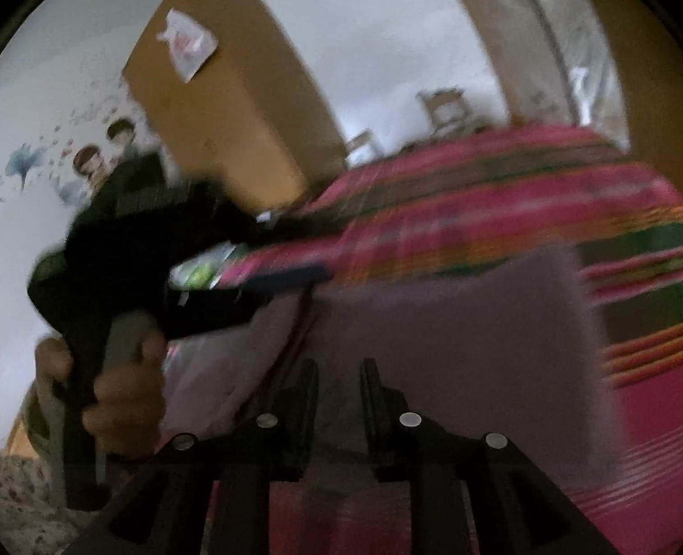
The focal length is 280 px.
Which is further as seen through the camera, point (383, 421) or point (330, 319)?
point (330, 319)

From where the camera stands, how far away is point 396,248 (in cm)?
31.2

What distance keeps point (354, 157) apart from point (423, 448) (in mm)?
1608

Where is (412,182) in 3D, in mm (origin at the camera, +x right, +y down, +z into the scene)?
(120, -161, 444)

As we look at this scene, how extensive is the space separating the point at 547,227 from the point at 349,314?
0.705 ft

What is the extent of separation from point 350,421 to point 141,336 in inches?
5.15

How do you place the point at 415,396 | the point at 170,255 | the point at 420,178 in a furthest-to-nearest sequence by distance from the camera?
the point at 420,178, the point at 415,396, the point at 170,255

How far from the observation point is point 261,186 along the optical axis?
1.33m

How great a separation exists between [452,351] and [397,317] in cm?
5.2

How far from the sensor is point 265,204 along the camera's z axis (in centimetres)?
140.6

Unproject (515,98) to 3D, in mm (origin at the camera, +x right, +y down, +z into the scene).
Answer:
(852, -900, 964)

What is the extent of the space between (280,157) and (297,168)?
0.10 meters

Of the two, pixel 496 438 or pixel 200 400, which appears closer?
pixel 496 438

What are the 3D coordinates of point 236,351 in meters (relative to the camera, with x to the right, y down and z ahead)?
(-0.101, 0.070, 0.248)

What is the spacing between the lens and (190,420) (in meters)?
0.22

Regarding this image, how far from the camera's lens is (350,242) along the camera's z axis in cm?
37.3

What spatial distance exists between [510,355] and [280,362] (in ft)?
0.56

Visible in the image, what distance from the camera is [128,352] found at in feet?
0.32

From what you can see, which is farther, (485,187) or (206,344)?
(485,187)

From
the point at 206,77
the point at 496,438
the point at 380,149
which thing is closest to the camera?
the point at 496,438

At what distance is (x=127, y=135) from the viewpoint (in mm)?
1168

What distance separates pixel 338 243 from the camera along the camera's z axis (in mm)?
385

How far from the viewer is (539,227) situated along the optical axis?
0.23m
